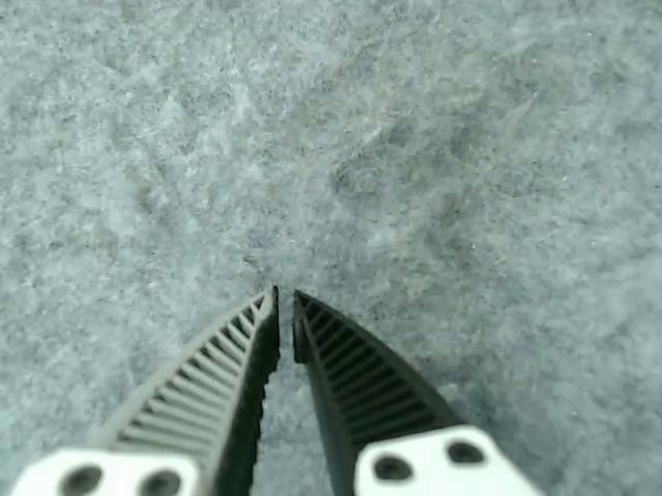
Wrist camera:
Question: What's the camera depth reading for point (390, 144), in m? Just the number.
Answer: 0.153

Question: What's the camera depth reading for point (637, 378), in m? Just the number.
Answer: 0.139

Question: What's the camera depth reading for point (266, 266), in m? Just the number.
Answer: 0.145

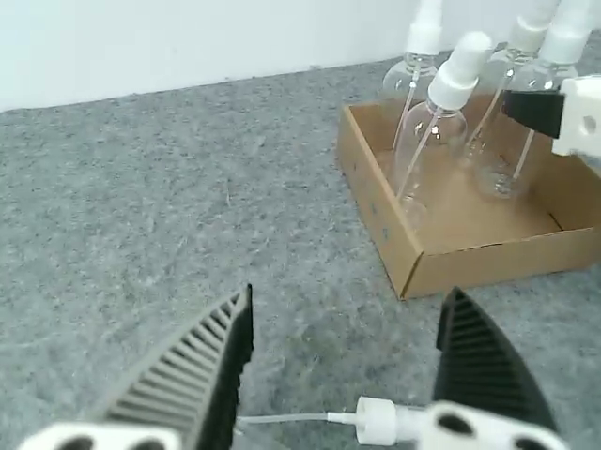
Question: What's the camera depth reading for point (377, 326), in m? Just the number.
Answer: 0.284

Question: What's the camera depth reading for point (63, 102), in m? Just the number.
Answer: 0.456

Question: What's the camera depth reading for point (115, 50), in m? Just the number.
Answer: 0.441

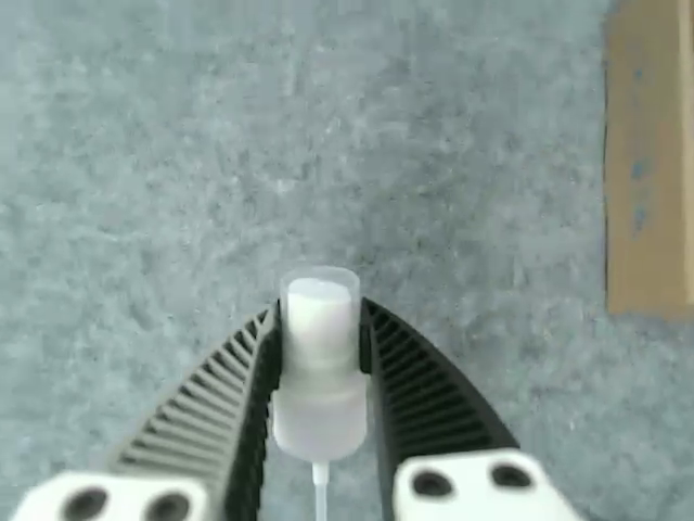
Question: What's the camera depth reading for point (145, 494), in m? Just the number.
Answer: 0.071

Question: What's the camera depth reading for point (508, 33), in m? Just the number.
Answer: 0.233

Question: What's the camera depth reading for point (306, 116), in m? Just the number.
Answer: 0.221

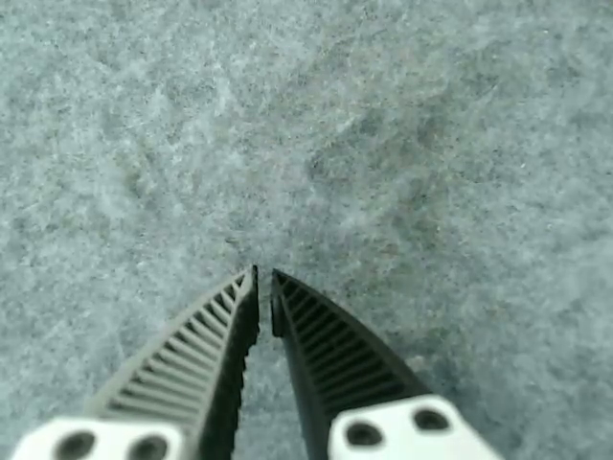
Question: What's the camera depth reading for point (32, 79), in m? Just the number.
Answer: 0.159

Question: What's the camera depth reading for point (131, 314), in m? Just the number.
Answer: 0.141

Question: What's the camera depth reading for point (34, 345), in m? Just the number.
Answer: 0.140

